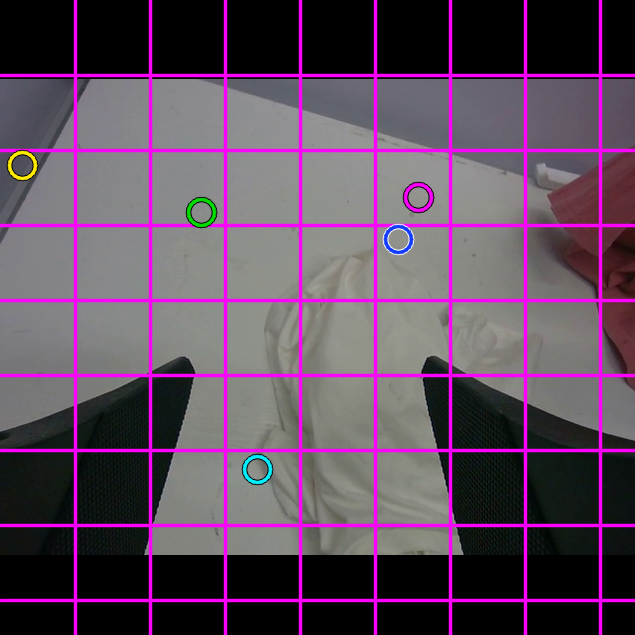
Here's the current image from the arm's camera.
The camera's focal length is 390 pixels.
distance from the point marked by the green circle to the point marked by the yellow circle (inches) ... 8.1
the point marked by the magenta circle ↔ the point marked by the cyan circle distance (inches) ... 17.8
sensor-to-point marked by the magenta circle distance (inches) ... 23.4
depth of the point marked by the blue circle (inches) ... 21.4
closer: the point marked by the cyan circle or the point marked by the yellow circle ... point marked by the cyan circle
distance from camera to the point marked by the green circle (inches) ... 18.7
